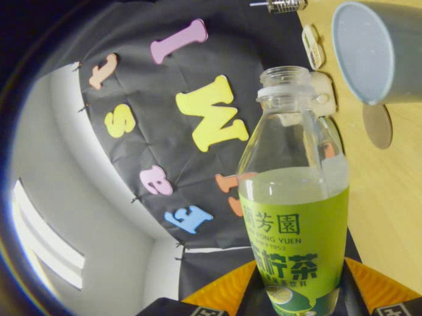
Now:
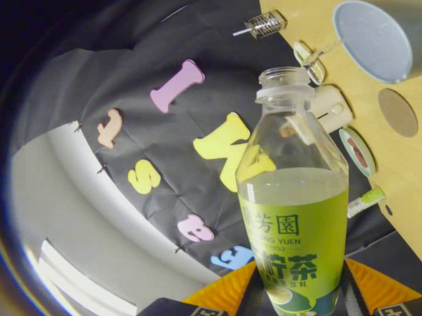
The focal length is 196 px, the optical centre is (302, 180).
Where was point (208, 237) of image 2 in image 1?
[167, 191]
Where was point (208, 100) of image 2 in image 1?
[203, 60]
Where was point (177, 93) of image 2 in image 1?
[176, 47]
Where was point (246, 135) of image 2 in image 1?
[228, 100]
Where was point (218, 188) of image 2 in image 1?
[188, 144]
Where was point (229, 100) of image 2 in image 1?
[223, 64]
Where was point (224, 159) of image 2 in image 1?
[201, 117]
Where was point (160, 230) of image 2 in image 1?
[122, 176]
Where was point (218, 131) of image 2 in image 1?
[203, 90]
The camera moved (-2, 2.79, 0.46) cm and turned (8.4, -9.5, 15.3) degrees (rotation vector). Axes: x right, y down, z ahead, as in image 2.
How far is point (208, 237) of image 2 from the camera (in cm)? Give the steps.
Same point in image 1: (167, 191)
Lens distortion: too large to triangulate
Estimated depth ≈ 106.7 cm
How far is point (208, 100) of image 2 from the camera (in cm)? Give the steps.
Same point in image 1: (203, 60)
Lens distortion: too large to triangulate
Estimated depth ≈ 69.2 cm
